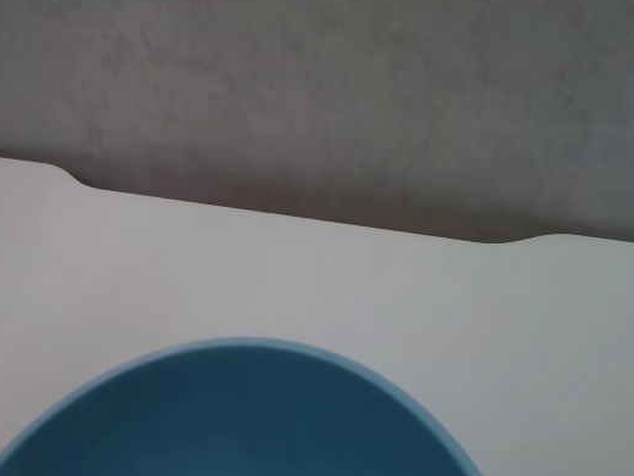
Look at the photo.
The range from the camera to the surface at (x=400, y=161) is 53 centimeters.
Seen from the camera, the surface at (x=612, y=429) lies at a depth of 39 centimeters.
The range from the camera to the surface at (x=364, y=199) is 56 centimeters.
